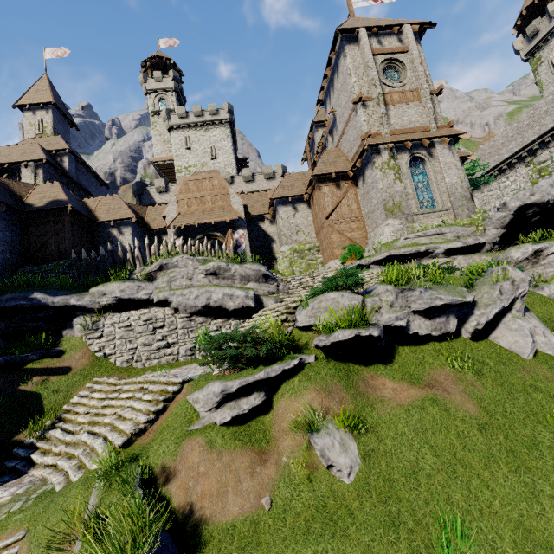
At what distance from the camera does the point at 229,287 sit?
13766 millimetres

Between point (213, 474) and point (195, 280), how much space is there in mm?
9629

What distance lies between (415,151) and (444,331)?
14.5 metres

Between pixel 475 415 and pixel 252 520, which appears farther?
pixel 475 415

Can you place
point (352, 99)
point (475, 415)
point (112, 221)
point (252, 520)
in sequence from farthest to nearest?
point (112, 221), point (352, 99), point (475, 415), point (252, 520)

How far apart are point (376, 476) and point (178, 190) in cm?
2338

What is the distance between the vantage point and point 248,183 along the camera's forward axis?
1553 inches

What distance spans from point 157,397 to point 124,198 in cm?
8641

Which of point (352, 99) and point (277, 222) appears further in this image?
point (277, 222)

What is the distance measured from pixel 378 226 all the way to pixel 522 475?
50.6 ft

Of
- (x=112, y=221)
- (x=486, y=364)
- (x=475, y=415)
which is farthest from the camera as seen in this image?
(x=112, y=221)

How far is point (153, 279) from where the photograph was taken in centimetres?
1430

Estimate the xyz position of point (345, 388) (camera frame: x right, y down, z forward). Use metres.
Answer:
(1.82, 2.95, 7.34)

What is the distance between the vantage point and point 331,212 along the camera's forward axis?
2058 centimetres

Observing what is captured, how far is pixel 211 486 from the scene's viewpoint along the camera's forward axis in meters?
5.94

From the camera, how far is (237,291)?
13.7 metres

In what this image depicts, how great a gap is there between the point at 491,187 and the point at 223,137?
38.5 meters

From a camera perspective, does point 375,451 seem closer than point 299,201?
Yes

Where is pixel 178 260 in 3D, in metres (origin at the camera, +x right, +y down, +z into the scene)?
(-5.12, -0.88, 14.43)

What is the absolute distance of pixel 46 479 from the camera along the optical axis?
7453 millimetres

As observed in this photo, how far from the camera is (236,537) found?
5234 millimetres

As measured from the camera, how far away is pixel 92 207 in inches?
915

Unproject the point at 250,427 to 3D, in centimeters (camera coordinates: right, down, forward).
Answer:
(-65, 370, 682)
